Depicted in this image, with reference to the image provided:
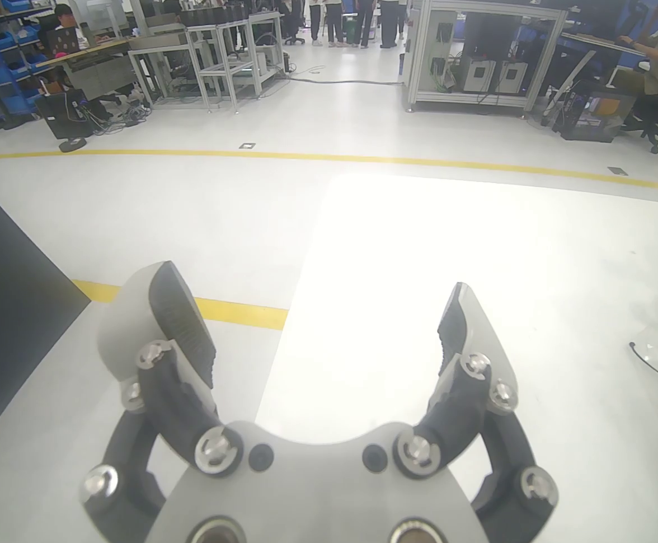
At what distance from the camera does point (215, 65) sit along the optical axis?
3022 mm

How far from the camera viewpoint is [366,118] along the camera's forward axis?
2.700 metres

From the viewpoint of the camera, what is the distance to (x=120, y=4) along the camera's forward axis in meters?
2.753

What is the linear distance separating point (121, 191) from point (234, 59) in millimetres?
2286

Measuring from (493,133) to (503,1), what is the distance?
3.590 ft

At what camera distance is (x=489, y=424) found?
0.253 feet

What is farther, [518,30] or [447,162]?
[518,30]

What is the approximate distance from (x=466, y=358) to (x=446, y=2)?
327.8 centimetres

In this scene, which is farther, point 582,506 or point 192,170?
point 192,170

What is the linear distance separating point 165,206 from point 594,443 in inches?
82.69

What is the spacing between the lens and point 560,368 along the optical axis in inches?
11.10

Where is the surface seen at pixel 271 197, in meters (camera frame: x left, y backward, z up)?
(0.384, -1.768, 0.489)

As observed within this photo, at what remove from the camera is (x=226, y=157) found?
7.193 ft

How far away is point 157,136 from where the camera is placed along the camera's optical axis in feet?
8.579

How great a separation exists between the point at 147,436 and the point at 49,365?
151.1cm

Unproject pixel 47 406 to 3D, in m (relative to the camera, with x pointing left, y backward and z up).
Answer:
(1.076, -0.906, -0.514)

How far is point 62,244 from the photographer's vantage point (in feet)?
4.937

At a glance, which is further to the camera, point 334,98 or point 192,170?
point 334,98

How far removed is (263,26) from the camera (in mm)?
3548

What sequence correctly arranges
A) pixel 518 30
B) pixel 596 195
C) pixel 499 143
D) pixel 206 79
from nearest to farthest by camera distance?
pixel 596 195, pixel 499 143, pixel 518 30, pixel 206 79

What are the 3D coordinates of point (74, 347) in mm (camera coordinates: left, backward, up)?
(1111, -1074, -333)

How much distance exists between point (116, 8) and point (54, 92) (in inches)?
48.38

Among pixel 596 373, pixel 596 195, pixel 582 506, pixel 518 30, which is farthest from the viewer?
pixel 518 30
